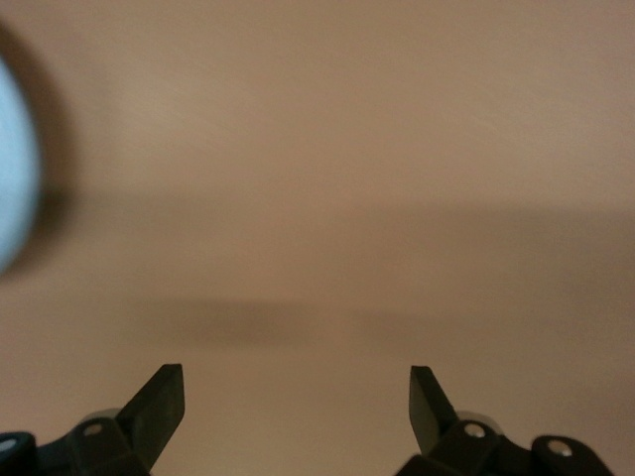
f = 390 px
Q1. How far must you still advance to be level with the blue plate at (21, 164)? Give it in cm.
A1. Approximately 7.9 cm.

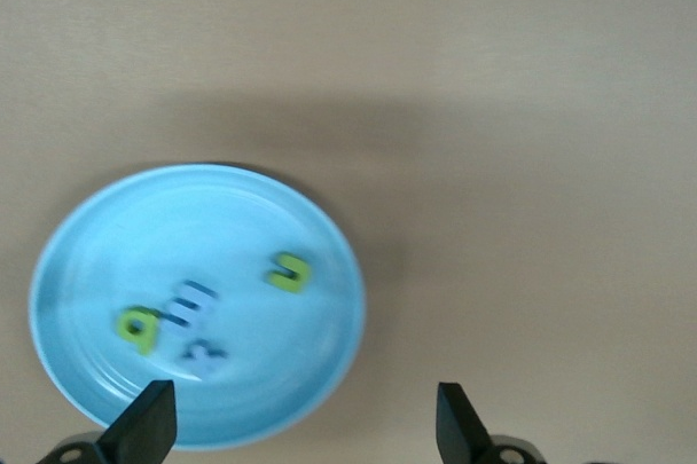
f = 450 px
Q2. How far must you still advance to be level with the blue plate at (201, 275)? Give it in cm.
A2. Approximately 13.1 cm.

